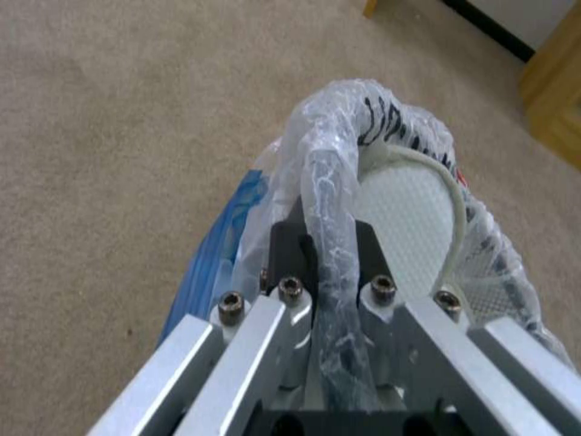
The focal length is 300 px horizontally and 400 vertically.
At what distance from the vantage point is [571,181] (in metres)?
0.910

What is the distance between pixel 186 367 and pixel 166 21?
657 millimetres

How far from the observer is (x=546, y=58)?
1.091 meters

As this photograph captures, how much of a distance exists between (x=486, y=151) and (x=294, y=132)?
88.5 centimetres

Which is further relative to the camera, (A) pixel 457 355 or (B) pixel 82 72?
(B) pixel 82 72

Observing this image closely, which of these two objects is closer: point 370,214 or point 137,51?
point 370,214

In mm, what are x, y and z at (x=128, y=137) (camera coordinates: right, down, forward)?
(-242, -90, 438)

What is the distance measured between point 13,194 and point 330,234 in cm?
42.7

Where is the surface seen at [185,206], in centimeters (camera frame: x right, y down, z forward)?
(-14.8, -1.2, 41.9)

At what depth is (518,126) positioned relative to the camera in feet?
3.225

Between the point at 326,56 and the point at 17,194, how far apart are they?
649 millimetres

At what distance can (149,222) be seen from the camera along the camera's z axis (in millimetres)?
389

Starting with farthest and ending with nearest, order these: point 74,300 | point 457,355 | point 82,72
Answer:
point 82,72
point 74,300
point 457,355

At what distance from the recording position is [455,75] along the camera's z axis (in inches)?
39.12

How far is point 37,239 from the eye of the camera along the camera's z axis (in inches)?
13.19

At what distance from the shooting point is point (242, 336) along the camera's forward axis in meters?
0.074

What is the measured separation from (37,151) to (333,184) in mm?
450

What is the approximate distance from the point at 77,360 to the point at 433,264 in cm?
33.9

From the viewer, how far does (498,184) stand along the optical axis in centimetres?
75.3

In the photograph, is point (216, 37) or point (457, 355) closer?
point (457, 355)

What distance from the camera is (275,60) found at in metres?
0.658

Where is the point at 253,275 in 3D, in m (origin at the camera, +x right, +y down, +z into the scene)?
(-0.016, 0.019, 0.132)

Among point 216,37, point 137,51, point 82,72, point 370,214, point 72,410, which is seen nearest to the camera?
point 370,214
